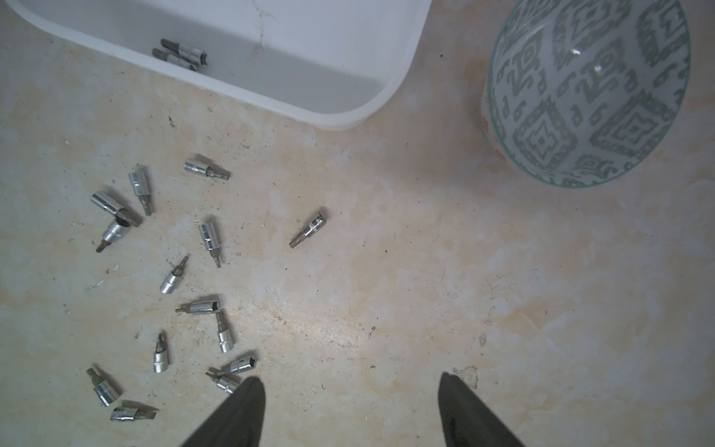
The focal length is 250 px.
How far do I need to slide sideways to line up with the grey-green bowl at (x=588, y=96)?
17.3 centimeters right, roughly.

How far must the jaws travel forward to reach the level of the grey-green bowl at (x=588, y=96)?
About 14.8 centimeters along the axis.

Based on the hand-eye camera, up or down to aim at the grey-green bowl at (x=588, y=96)?
Up, in its own frame.

